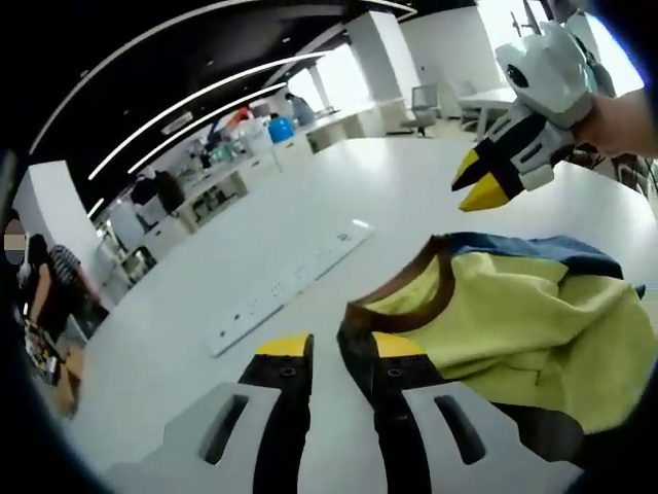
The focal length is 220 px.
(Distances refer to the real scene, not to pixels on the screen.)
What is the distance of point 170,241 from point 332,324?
7.221ft

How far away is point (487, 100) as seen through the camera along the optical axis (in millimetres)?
1214

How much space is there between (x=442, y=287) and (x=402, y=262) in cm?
6.9

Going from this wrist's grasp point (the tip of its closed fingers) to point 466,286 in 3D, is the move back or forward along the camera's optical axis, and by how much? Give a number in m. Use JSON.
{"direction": "forward", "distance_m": 0.052}

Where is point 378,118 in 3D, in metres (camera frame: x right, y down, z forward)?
(0.563, -1.733, 2.650)

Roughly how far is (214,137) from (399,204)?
6279 mm

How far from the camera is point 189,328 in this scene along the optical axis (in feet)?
0.920

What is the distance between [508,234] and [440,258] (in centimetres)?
11.3

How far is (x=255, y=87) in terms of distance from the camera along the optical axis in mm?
4822

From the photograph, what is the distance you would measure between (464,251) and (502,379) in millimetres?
138

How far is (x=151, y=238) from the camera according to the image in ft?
5.084

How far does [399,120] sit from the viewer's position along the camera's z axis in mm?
2941

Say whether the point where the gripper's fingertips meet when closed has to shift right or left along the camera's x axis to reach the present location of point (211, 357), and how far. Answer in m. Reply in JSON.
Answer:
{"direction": "left", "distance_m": 0.166}

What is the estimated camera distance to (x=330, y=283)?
269 millimetres

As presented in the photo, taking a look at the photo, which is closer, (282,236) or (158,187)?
(282,236)

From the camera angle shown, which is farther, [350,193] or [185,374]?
[350,193]

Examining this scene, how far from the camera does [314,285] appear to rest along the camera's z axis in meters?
0.276

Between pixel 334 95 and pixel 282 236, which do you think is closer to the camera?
pixel 282 236

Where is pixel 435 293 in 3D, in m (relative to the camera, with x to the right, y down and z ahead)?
(0.093, 0.048, 0.192)

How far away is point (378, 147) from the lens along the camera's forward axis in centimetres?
65.3

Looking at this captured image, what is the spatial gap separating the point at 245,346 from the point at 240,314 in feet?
0.189

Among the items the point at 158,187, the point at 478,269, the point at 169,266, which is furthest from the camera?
the point at 158,187

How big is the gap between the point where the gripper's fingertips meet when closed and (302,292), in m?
0.154

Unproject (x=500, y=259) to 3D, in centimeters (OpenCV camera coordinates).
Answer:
(15.7, 1.6, 16.9)

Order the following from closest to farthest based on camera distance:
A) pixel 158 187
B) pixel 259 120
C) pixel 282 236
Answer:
pixel 282 236 < pixel 158 187 < pixel 259 120

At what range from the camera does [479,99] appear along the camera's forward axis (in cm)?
129.6

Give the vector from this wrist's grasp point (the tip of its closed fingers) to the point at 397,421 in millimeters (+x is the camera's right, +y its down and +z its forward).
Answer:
(22, 8, -72)
